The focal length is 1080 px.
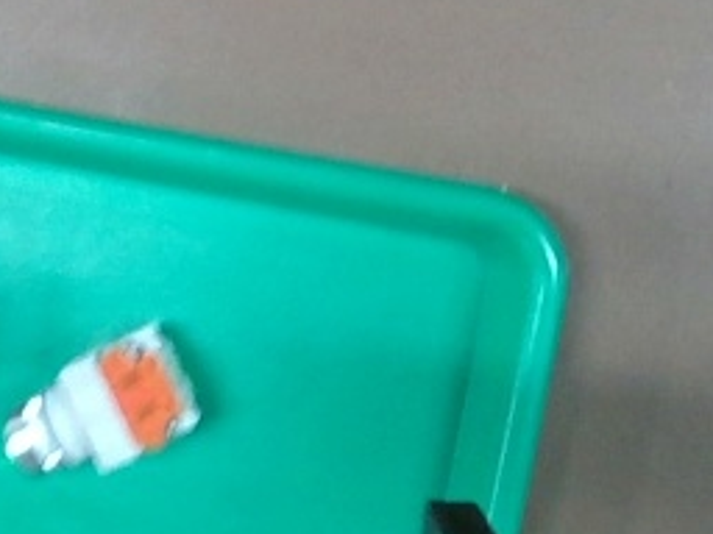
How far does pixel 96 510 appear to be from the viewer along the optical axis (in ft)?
1.298

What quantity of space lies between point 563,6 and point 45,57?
182 mm

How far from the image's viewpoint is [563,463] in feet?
1.301

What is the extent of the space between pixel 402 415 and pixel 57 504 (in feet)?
0.426

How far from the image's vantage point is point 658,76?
38.0cm

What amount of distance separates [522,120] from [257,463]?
15.2cm

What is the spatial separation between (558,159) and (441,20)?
0.204ft

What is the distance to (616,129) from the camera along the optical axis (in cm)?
38.2

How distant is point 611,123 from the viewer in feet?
1.254

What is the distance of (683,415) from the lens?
1.296 feet

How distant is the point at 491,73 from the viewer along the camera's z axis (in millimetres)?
379

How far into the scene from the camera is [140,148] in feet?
1.166

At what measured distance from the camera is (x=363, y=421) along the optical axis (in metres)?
0.393

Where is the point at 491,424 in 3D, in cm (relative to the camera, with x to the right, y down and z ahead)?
(4.3, 5.1, 37.7)

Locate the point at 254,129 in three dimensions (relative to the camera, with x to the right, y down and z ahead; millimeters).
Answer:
(-36, -49, 380)

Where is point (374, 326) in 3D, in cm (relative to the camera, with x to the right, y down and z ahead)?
(0.5, 2.0, 38.9)

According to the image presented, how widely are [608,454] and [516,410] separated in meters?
0.048

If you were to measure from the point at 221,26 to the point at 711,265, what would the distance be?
0.185 meters
